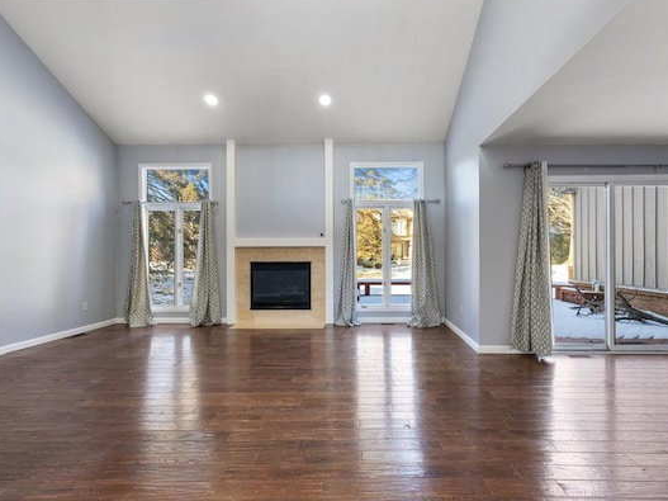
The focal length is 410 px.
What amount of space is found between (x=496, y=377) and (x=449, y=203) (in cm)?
334

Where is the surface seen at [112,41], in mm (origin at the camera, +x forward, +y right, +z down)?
(5644, -2889, -2737)

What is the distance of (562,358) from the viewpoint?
14.8 feet

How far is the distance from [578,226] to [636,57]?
2842 mm

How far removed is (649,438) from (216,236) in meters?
6.36

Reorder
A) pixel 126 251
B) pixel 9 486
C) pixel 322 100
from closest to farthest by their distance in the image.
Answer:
pixel 9 486
pixel 322 100
pixel 126 251

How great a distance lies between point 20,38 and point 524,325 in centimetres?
724

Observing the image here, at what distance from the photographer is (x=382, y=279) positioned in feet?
23.3

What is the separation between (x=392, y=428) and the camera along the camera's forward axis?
2783mm

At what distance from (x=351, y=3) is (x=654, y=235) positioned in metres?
4.85

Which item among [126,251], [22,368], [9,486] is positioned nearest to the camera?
[9,486]

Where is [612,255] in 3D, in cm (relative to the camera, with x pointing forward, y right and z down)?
(474, 335, 6)

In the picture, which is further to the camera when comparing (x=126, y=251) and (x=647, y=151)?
(x=126, y=251)

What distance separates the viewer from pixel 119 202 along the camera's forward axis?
24.5ft

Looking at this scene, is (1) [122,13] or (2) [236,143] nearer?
(1) [122,13]

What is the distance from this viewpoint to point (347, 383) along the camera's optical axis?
12.4 ft

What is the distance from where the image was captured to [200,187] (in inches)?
291

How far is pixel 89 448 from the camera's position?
267 cm

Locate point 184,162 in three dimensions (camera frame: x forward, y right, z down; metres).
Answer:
(7.36, -2.57, -1.51)

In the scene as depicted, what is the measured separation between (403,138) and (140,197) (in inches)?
183

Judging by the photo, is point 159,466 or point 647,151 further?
point 647,151

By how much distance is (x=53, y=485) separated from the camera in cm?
225

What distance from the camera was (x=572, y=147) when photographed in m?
4.76
